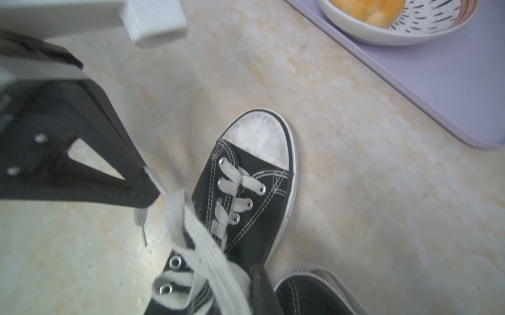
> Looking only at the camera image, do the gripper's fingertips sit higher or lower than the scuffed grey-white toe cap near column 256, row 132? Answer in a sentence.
The gripper's fingertips are lower in the camera image.
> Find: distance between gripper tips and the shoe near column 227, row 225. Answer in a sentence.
The gap between the jaw tips and the shoe near column 227, row 225 is about 5.3 cm.
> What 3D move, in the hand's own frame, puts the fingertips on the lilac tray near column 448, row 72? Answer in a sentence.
My fingers reach the lilac tray near column 448, row 72 once I move 24.2 cm right, 8.8 cm up and 18.3 cm forward.
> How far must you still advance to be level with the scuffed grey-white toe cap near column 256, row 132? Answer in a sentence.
The approach depth from the fingertips to the scuffed grey-white toe cap near column 256, row 132 is about 9.7 cm.
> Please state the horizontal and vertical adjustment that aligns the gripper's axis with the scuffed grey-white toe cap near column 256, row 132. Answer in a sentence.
Aligning the claw with the scuffed grey-white toe cap near column 256, row 132 in the tool frame takes 0.5 cm right and 4.1 cm up.
